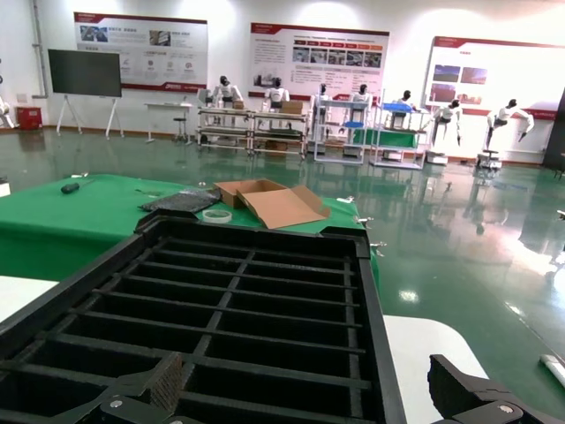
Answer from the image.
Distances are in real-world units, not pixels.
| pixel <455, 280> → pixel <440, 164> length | 4.67 m. |
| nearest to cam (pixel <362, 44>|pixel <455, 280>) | Pixel <455, 280>. |
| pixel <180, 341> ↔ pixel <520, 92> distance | 7.80 m. |
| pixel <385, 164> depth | 6.31 m. |
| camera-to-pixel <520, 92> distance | 6.29 m. |
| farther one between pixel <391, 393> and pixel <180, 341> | Pixel <180, 341>. |
